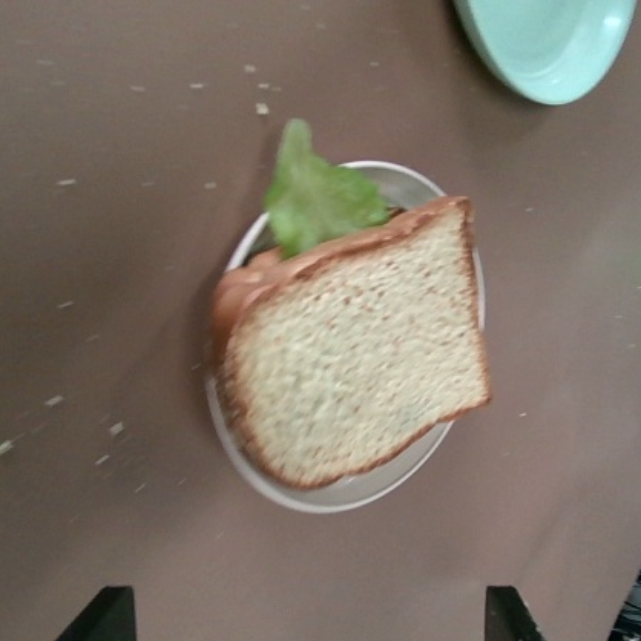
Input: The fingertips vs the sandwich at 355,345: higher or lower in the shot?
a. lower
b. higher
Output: a
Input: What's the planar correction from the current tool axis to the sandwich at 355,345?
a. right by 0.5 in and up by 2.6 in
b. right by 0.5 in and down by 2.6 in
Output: a
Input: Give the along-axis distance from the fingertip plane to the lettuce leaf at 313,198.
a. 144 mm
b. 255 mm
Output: a
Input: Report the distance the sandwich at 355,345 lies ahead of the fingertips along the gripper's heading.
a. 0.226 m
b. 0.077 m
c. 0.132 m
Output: c
